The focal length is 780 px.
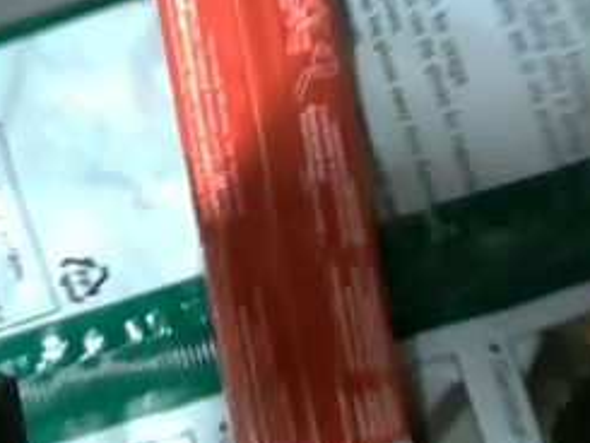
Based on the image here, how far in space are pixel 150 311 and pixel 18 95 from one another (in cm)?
4.3

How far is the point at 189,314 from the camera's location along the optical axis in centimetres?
13.3

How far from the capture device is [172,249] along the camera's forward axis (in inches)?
5.21

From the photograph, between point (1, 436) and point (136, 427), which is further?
point (136, 427)

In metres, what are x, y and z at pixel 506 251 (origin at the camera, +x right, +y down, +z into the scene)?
(0.035, 0.005, 0.132)

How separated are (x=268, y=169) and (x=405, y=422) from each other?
46 mm

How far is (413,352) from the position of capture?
13.4 cm

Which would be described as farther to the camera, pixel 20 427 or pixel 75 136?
pixel 75 136

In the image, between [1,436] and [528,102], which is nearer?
[1,436]

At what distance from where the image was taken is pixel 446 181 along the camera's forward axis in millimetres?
131

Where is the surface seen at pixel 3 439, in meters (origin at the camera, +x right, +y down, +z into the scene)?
(-0.035, 0.026, 0.095)

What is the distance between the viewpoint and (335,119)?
127 mm

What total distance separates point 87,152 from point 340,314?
0.164 ft

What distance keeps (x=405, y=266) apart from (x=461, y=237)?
0.01 metres

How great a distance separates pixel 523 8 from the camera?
130 mm

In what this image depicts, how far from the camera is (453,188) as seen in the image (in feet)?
0.43

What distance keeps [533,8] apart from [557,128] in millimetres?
21

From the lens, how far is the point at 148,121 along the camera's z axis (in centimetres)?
13.1

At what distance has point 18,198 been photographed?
133mm

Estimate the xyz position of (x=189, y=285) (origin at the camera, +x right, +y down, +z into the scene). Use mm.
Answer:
(-18, 10, 133)

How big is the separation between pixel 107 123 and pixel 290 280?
0.133 feet
